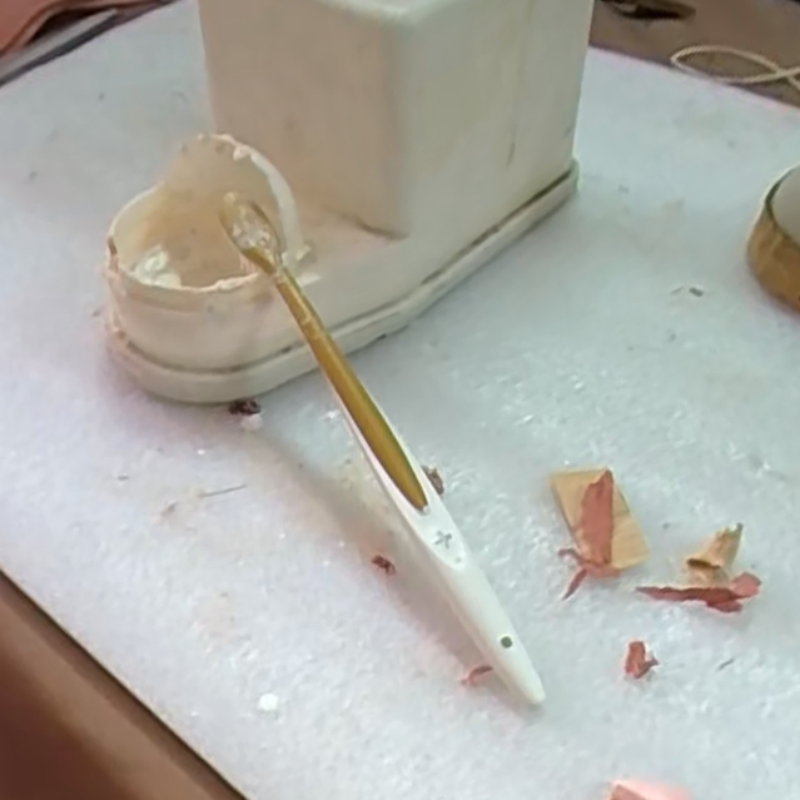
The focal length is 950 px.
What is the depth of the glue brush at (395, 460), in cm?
28.9
